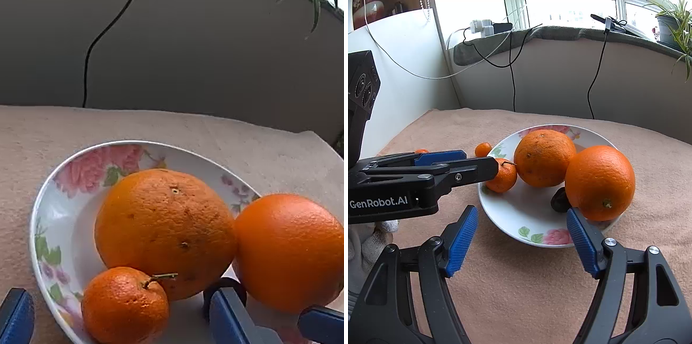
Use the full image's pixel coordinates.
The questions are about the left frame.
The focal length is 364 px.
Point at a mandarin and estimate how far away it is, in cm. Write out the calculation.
Pixel: (124, 309)
Edge pixels: (93, 278), (152, 339)
Apparent size = √((152 − 93)² + (339 − 278)²) = 85 px
Real size ≈ 3.5 cm
Depth = focal length × real size ÷ apparent size = 364 × 3.5 ÷ 85 = 15.0 cm
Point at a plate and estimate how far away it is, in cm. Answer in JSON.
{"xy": [63, 222], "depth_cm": 19.0}
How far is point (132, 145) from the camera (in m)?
0.243
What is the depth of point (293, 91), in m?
0.595
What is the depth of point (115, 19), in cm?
35.9
